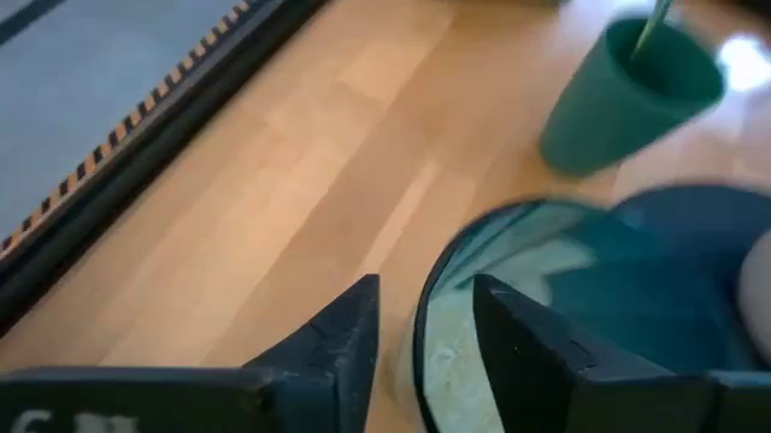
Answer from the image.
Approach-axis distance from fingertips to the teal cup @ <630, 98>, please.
The fingertips would come level with the teal cup @ <630, 98> after a forward move of 13.4 centimeters.
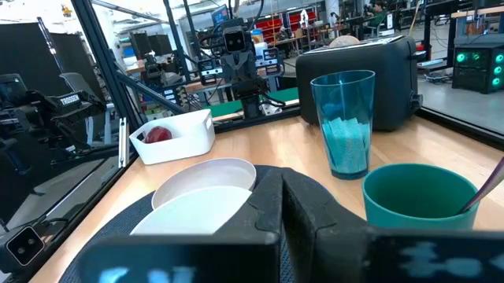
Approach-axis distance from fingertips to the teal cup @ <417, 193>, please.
The fingertips would come level with the teal cup @ <417, 193> after a forward move of 10.8 centimeters.
